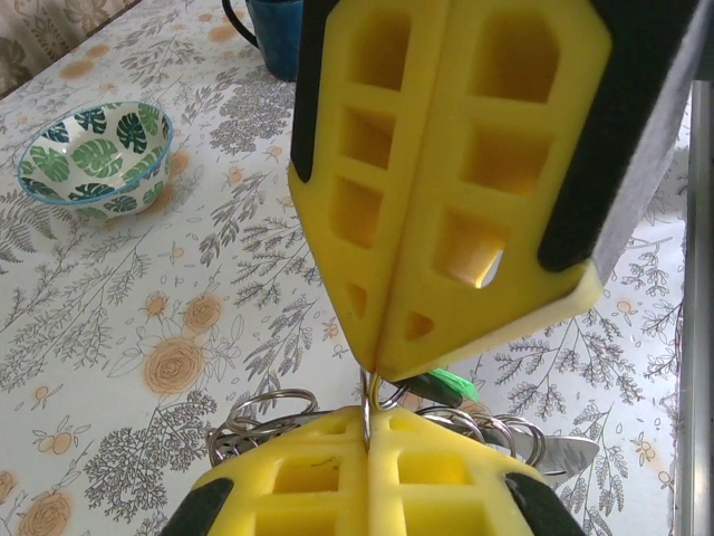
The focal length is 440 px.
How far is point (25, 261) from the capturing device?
1.169ft

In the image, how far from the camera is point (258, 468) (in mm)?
67

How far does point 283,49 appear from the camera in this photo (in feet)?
1.455

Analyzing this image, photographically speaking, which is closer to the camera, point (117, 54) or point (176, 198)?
point (176, 198)

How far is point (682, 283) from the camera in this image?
307mm

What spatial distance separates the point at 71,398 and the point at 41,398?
0.021 metres

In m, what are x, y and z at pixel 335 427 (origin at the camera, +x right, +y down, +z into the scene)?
(-0.005, 0.030, 0.081)

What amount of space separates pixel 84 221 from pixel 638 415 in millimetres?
446

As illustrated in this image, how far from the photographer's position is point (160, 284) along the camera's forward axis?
1.100 ft

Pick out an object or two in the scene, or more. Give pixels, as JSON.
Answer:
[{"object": "keyring", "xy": [366, 394]}]

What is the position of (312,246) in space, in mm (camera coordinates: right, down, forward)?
(-8, -4, 77)

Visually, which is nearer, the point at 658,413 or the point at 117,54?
the point at 658,413

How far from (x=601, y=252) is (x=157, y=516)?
27.9 cm

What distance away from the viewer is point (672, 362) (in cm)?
27.5

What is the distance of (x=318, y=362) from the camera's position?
291 mm

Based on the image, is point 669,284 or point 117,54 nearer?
point 669,284

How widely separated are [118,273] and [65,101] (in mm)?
278

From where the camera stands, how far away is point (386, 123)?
0.217ft
